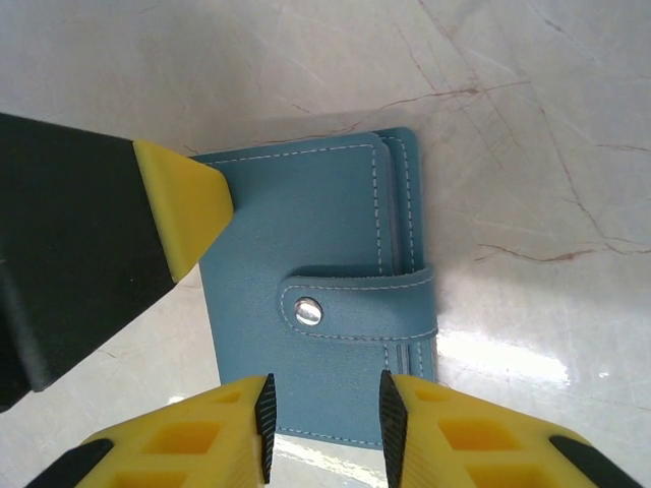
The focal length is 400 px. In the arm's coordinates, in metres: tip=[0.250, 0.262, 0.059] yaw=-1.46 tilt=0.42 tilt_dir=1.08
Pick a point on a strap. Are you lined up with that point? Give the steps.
Strap: pixel (356, 300)
Going straight down, the gripper lands at: (363, 337)
Error right in the picture ~ -0.002 m
Error up in the picture ~ 0.012 m
Picture right, in the arm's axes = (cos(yaw), sin(yaw)) = (cos(-1.46), sin(-1.46)) = (0.111, -0.994)
Picture up, in the arm's axes = (-sin(yaw), cos(yaw)) = (0.994, 0.111)
Move = error right * picture right + error up * picture up = -0.002 * (0.111, -0.994) + 0.012 * (0.994, 0.111) = (0.012, 0.003) m
Target = tip + move = (0.250, 0.262) + (0.012, 0.003) = (0.262, 0.265) m
Length of the move = sqrt(0.012**2 + 0.003**2) = 0.012 m
Lined up (within 0.02 m)? 0.012 < 0.02, so yes
